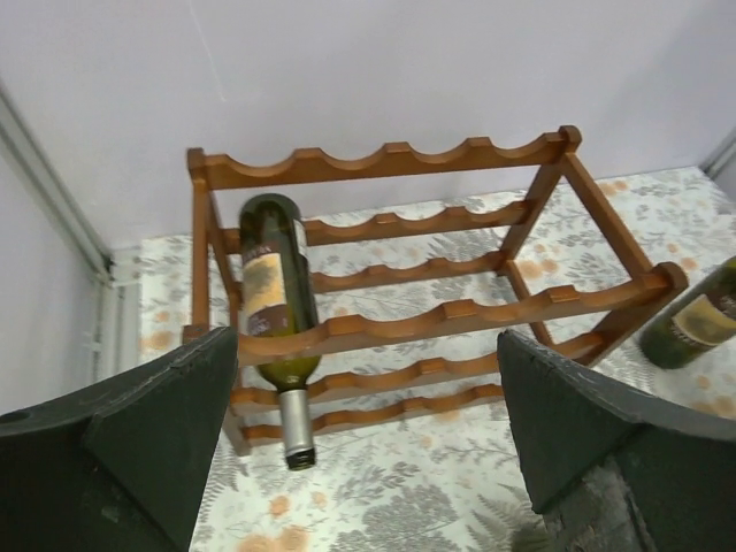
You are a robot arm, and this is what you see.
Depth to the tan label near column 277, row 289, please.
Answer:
Roughly 44 centimetres
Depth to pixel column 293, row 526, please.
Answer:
Roughly 49 centimetres
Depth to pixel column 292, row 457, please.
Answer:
Roughly 40 centimetres
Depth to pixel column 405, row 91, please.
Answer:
Roughly 61 centimetres
